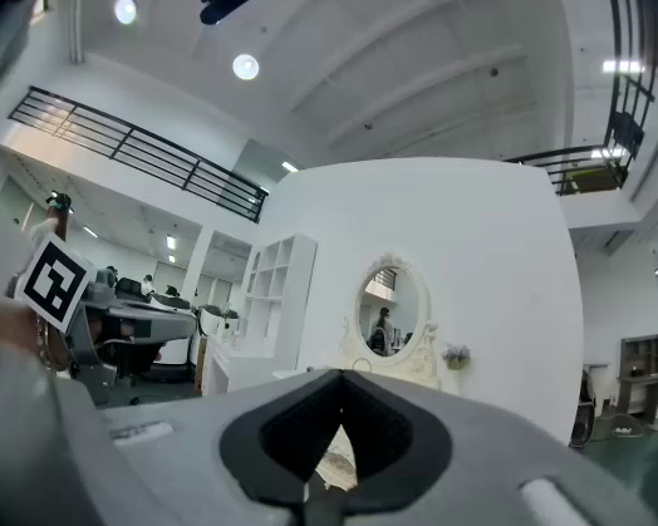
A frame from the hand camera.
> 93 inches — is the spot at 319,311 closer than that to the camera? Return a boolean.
True
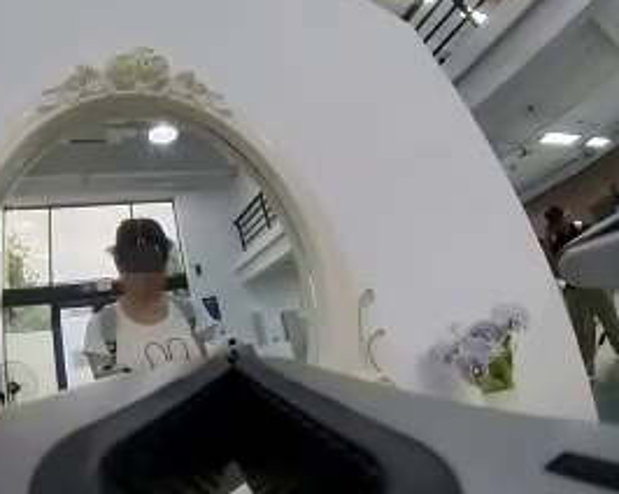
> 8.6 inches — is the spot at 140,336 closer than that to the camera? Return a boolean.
False
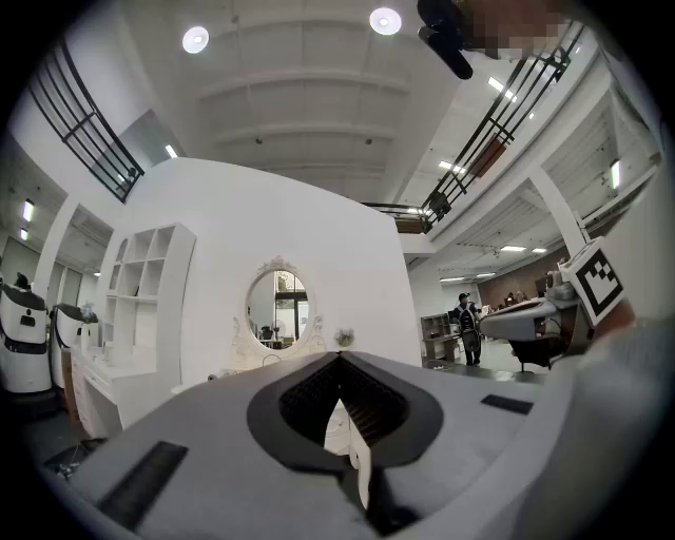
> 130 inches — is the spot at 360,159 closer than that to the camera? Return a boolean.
False
